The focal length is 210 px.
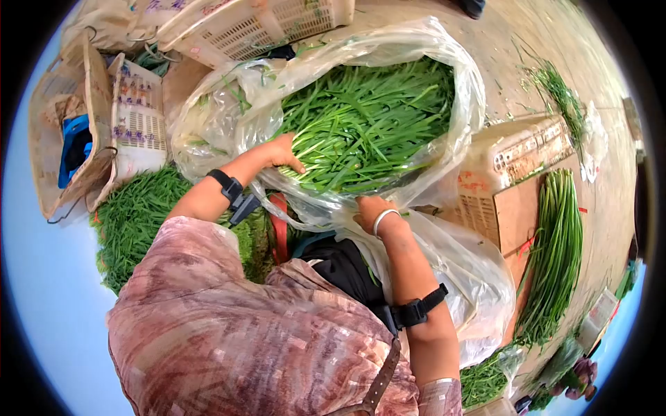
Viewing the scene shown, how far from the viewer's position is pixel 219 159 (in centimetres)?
74.3

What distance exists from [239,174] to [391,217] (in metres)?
0.27

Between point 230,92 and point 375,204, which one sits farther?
point 230,92

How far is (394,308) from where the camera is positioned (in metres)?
0.29

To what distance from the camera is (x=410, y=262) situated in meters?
0.30

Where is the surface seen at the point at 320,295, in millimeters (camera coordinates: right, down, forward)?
(-7, 97, 230)

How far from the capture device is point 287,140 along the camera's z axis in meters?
0.43

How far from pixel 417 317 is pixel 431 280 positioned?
0.211ft

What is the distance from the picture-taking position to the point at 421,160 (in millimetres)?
470

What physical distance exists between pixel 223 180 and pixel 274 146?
12.8 cm

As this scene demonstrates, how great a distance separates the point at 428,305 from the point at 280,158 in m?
0.36

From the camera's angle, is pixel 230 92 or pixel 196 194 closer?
pixel 196 194

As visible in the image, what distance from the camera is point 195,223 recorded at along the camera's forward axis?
233mm

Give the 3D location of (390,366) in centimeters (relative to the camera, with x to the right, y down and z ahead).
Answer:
(7.0, 17.1, 17.9)

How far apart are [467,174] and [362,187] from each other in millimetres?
260

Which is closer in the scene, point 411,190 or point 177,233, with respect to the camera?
point 177,233

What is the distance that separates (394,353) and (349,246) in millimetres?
233

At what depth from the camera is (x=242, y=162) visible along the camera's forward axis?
1.139 feet

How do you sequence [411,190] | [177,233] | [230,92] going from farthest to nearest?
[230,92] > [411,190] > [177,233]

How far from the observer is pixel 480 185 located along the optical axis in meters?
0.37

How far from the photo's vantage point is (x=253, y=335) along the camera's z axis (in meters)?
0.13

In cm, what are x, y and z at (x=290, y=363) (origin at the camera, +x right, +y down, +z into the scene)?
(-2.8, 11.5, 12.7)

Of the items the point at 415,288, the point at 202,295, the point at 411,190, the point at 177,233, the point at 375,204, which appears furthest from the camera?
the point at 411,190
